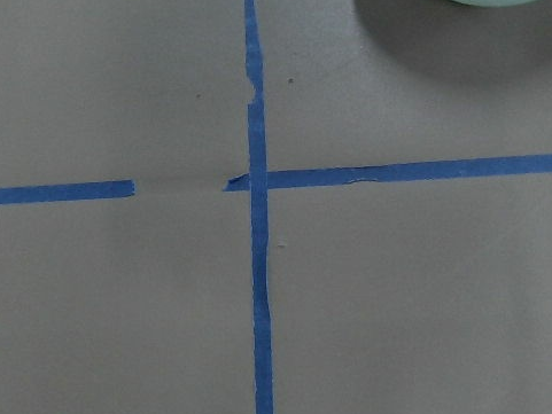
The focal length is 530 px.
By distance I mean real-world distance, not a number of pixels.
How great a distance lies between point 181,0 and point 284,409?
0.245 meters

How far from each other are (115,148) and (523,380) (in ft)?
0.856

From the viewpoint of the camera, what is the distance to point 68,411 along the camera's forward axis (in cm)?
29.9

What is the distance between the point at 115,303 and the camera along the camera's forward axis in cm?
30.4

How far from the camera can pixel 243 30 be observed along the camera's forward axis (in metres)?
0.315

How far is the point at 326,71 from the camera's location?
0.307m

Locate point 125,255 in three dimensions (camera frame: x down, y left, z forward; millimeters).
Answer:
(28, 86, 306)

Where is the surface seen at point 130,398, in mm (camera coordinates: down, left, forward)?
(107, 81, 297)

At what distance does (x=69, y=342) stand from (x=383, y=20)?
0.259 meters

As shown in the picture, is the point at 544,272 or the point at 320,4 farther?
the point at 320,4

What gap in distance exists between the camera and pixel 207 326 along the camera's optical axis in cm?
29.7

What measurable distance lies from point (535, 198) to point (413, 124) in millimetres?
77

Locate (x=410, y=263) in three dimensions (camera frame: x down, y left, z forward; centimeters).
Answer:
(3.1, -7.4, 29.0)

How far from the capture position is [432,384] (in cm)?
28.1

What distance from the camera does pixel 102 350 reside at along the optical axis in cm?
30.2

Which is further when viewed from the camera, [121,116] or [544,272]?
[121,116]

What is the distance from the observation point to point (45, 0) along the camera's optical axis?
0.330m

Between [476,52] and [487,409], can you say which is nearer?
[487,409]

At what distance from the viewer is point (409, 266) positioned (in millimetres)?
290

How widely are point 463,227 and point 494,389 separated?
0.285 feet

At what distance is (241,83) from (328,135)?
0.060 meters
